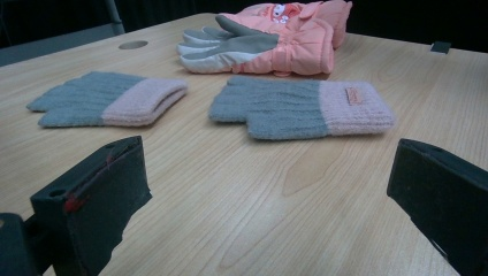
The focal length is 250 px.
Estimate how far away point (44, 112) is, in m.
0.264
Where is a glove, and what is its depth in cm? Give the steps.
Position in the image: (103, 99)
Edges: (34, 100), (180, 98)
Span in the image = √((180 - 34)² + (100 - 98)²) = 146 px
Real span ≈ 15.8 cm
Distance from the camera = focal length · real span / span in the image = 250 · 15.8 / 146 = 27.1 cm
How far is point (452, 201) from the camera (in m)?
0.066
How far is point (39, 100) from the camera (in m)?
0.267
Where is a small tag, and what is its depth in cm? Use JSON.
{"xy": [355, 99], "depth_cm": 22.4}
